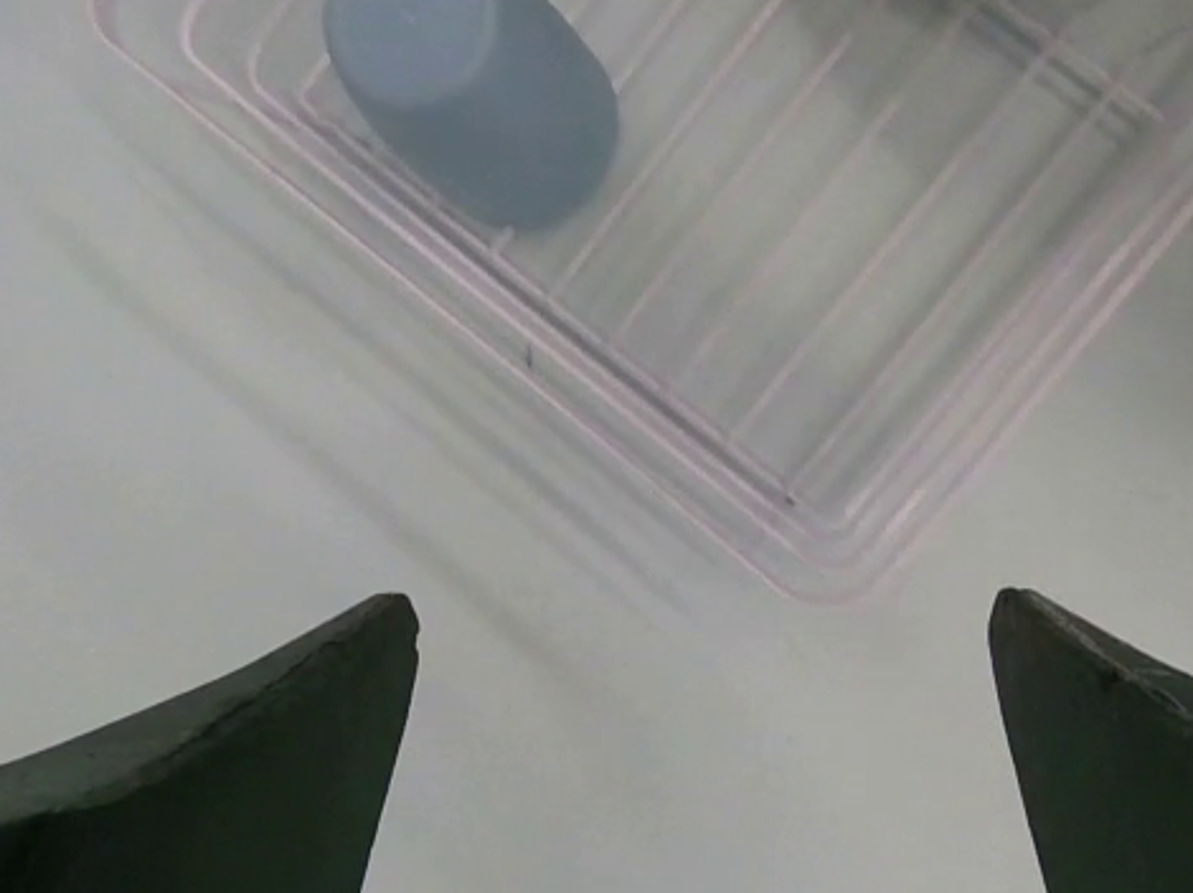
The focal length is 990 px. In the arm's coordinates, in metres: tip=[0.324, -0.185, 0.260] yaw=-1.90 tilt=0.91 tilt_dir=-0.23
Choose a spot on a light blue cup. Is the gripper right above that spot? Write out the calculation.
Light blue cup: at (458, 59)
Going straight down, the gripper lands at: (787, 553)
Offset right in the image ≈ -0.083 m
Offset up in the image ≈ 0.144 m
Image right, in the arm's axes = (cos(yaw), sin(yaw)) = (cos(-1.90), sin(-1.90)) = (-0.323, -0.946)
Image up, in the arm's axes = (-sin(yaw), cos(yaw)) = (0.946, -0.323)
Move = offset right * image right + offset up * image up = -0.083 * (-0.323, -0.946) + 0.144 * (0.946, -0.323) = (0.163, 0.032) m
Target = tip + move = (0.324, -0.185) + (0.163, 0.032) = (0.487, -0.153) m
Length of the move = sqrt(0.163^2 + 0.032^2) = 0.166 m
Lined up (within 0.02 m)? 0.166 >= 0.02, so no
